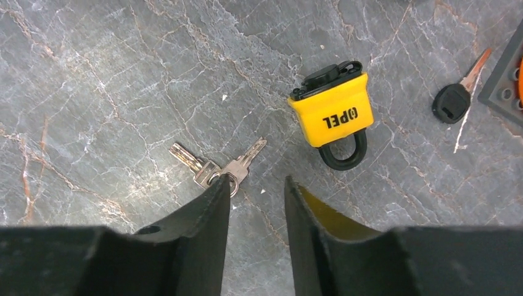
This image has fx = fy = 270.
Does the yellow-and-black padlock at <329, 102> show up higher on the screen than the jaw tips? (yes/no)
Yes.
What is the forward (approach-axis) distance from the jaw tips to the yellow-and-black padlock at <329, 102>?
42 millimeters.
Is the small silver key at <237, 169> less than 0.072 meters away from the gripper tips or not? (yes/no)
Yes
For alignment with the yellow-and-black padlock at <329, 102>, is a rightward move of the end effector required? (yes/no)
Yes
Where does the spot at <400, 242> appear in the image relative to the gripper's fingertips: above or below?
Below.
